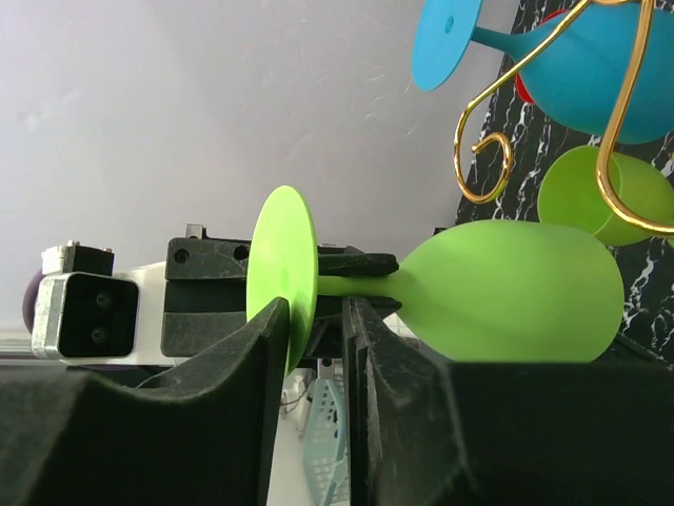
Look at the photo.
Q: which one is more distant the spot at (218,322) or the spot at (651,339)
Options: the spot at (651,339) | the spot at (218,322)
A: the spot at (651,339)
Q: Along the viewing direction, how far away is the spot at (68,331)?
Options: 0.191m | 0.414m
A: 0.191m
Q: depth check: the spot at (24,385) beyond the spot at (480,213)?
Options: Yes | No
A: No
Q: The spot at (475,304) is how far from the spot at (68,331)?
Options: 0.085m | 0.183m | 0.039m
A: 0.183m
